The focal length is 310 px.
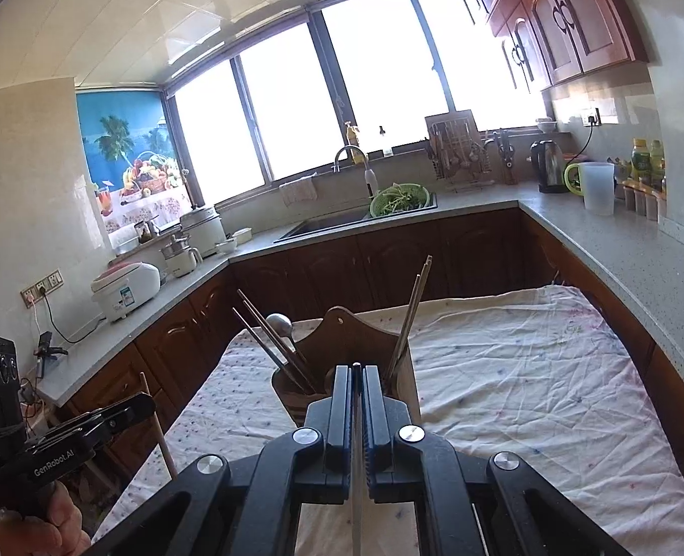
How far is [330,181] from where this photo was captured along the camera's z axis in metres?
1.816

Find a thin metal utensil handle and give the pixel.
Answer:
(357, 477)

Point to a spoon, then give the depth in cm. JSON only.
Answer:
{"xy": [279, 324], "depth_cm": 37.8}

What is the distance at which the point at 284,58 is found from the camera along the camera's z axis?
1746 mm

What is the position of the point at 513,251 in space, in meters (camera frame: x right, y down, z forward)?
(0.725, -0.121, 1.173)

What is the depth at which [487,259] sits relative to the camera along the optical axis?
4.023 ft

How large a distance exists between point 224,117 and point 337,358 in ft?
7.512

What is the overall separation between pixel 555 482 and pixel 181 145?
2.769 metres

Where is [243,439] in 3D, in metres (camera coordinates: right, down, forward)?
(-0.159, 0.252, 0.424)

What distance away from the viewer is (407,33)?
148.7 centimetres

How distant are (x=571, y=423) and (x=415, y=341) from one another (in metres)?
0.315

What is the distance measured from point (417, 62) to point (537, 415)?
6.516 feet

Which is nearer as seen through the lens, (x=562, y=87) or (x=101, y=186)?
(x=562, y=87)

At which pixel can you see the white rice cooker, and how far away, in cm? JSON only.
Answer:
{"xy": [126, 289], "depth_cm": 113.5}

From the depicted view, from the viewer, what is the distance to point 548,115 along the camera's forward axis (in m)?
1.411

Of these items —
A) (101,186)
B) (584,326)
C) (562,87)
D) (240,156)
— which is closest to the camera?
(584,326)

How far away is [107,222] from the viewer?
1.478 m

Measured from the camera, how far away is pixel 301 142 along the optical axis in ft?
6.501

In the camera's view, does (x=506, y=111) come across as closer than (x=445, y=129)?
No

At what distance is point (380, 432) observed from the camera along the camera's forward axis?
7.8 centimetres
